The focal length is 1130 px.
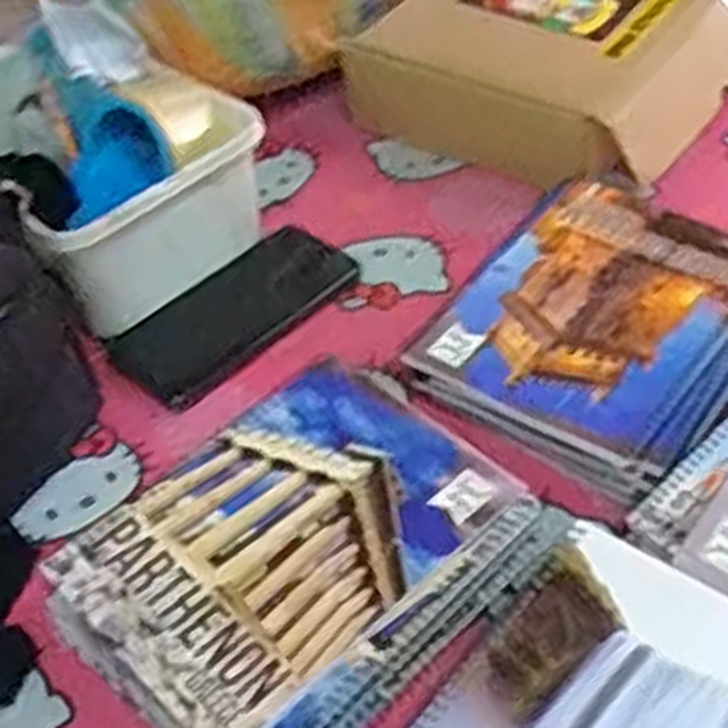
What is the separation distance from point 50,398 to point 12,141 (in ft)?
0.955

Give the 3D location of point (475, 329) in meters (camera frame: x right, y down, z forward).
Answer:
(0.066, -0.020, 0.658)

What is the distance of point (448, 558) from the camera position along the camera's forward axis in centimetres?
55.6

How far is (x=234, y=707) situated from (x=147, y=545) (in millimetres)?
101

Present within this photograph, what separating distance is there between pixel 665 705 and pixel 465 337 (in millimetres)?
242

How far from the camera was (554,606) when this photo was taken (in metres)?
0.531

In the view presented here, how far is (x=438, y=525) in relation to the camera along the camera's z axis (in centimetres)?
57.0

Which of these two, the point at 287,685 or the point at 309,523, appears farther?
the point at 309,523

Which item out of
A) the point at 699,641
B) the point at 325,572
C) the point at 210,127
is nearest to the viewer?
the point at 699,641

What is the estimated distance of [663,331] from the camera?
64.4 centimetres

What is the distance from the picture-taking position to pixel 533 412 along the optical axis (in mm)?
610

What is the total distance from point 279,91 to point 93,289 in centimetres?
28.0

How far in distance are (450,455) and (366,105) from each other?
0.359 meters

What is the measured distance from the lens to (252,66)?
86.5cm

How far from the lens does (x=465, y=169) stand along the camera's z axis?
2.756 ft

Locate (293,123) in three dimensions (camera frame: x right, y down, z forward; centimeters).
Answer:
(-5.4, -18.8, 88.7)

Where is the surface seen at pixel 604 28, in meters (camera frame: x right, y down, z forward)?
(0.179, -0.250, 0.828)

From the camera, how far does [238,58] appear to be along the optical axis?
2.807ft

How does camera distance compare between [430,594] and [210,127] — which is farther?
[210,127]

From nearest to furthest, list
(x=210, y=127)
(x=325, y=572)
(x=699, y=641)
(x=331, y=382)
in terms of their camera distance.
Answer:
(x=699, y=641) < (x=325, y=572) < (x=331, y=382) < (x=210, y=127)

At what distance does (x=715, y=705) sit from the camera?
0.487 meters

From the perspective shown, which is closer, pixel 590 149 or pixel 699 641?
pixel 699 641

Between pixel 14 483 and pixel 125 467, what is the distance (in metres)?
0.080
